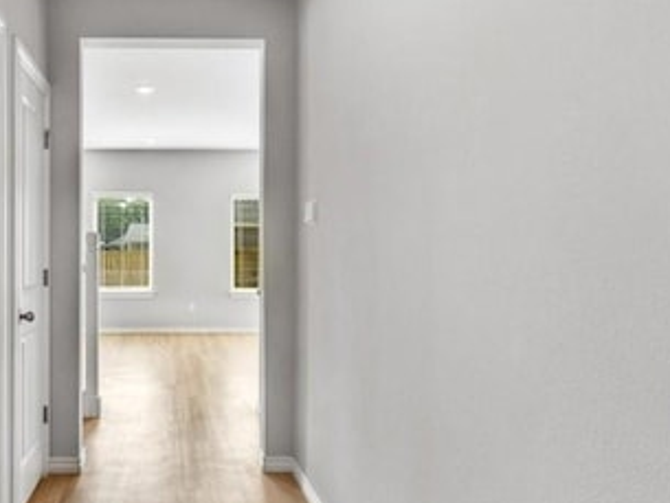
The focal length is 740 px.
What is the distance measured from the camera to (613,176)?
120 cm

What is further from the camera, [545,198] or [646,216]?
[545,198]

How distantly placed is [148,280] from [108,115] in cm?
350

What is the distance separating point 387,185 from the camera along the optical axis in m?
2.32

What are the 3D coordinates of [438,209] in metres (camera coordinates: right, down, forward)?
(0.25, -0.11, 1.92)

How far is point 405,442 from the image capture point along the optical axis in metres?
2.16

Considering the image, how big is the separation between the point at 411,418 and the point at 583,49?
115cm

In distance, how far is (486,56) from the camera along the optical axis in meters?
1.65

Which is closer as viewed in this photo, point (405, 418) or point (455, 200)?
point (455, 200)

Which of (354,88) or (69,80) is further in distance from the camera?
(69,80)

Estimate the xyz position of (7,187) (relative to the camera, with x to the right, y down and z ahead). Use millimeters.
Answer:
(-1243, -243, 2632)

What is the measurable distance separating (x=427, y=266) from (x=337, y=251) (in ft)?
3.31

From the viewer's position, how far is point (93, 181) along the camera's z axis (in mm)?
9850

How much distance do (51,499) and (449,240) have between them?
2404 mm

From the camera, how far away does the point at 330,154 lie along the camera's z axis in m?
3.10

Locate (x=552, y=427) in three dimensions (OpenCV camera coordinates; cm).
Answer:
(37, 31, 139)

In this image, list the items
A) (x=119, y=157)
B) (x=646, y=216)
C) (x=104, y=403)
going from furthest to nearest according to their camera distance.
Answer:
(x=119, y=157), (x=104, y=403), (x=646, y=216)

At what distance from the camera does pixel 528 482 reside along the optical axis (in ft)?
4.86

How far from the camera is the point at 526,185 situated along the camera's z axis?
1479 millimetres

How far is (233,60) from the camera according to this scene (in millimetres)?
5325

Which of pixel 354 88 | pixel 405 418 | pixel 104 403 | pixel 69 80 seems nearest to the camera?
pixel 405 418

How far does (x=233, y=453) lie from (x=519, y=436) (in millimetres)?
2930

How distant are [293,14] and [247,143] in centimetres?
584
